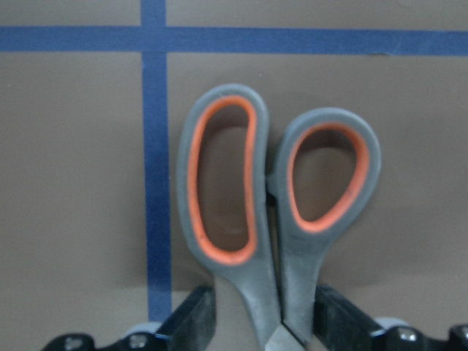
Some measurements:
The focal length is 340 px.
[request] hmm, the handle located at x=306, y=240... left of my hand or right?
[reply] Right
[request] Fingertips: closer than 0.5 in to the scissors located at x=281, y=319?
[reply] No
